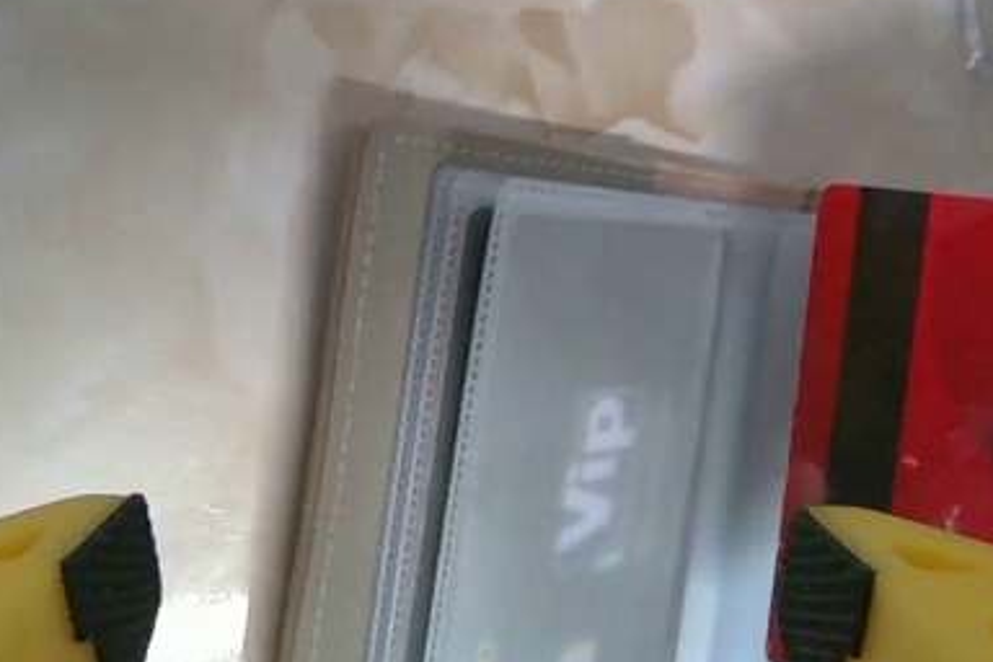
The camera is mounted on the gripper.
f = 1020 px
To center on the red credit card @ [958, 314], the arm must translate right.
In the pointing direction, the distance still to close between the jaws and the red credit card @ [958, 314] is 7 cm.
